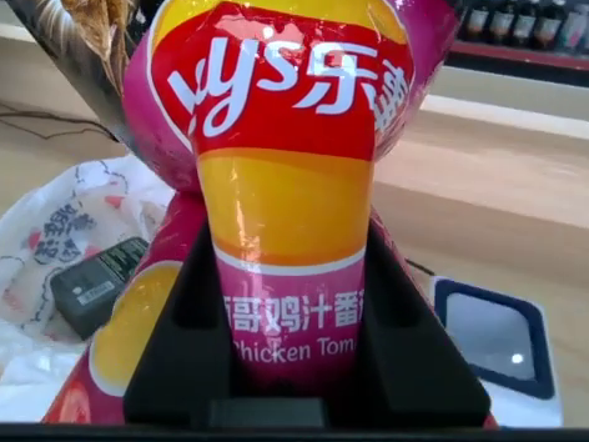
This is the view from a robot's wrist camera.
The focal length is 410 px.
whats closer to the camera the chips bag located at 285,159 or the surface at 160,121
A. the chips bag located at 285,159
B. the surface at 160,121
A.
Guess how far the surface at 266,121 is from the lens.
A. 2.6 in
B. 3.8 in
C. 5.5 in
A.
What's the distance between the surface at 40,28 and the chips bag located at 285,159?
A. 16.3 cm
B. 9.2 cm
B.
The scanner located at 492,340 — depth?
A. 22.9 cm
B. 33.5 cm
B.
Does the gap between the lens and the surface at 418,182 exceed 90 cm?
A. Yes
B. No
B.
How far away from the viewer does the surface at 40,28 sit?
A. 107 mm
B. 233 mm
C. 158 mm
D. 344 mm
A.
